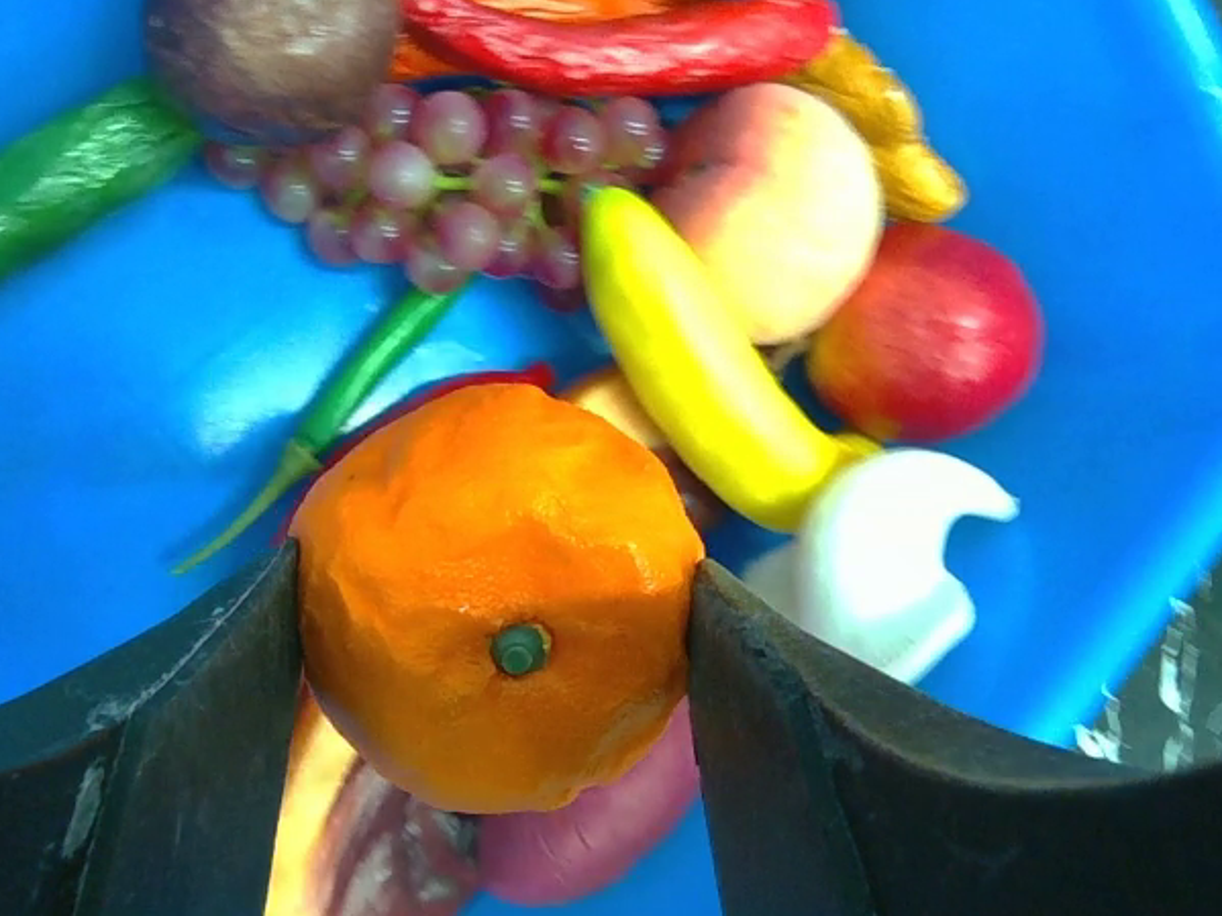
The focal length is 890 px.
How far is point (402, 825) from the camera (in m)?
0.260
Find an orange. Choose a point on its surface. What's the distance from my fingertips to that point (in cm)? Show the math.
Where the fingertips would meet: at (494, 570), depth ≈ 14.9 cm
Orange: at (500, 547), depth ≈ 12.4 cm
Ahead = object depth - fingertip depth = 12.4 - 14.9 = -2.5 cm
Right of the fingertips ≈ 0.1 cm
Down from the fingertips ≈ -0.6 cm
Straight-line distance = √(ahead² + right² + down²) = √((-2.5)² + 0.1² + (-0.6)²) = 2.6 cm
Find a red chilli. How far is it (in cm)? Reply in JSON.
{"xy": [717, 43], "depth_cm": 25.2}
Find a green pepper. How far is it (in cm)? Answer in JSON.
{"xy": [105, 154], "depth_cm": 22.2}
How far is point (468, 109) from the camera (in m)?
0.235
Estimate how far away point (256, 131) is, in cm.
20.2
